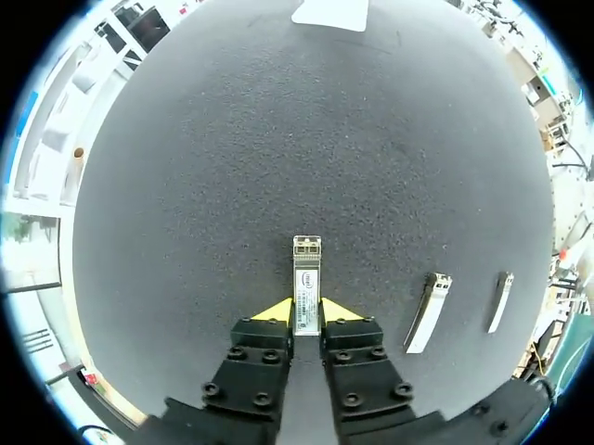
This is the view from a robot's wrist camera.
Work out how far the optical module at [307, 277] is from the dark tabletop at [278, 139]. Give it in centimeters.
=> 8.1
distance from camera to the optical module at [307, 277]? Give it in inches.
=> 3.8
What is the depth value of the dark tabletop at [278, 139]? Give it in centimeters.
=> 10.8
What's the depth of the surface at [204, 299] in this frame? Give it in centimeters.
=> 10.0
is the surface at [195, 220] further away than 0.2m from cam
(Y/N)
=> N.
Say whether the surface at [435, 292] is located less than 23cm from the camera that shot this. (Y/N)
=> Y.
